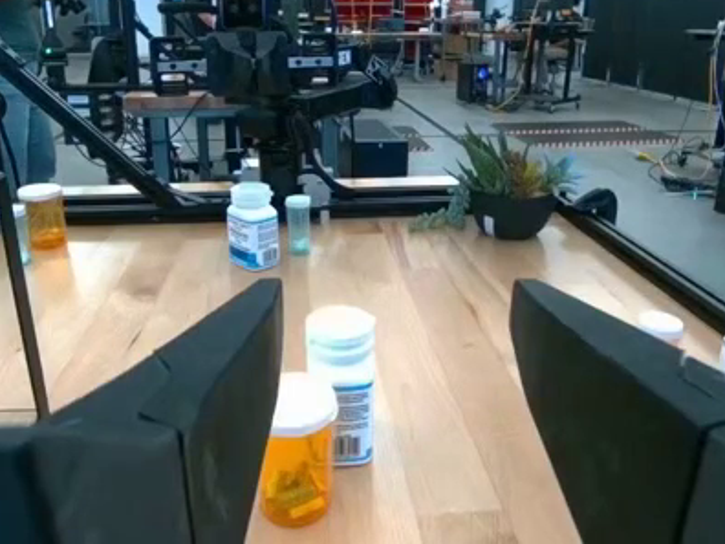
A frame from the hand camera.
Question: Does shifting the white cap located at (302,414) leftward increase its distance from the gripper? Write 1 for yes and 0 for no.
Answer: 1

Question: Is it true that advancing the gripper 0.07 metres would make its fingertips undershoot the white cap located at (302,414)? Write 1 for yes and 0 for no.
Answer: 1

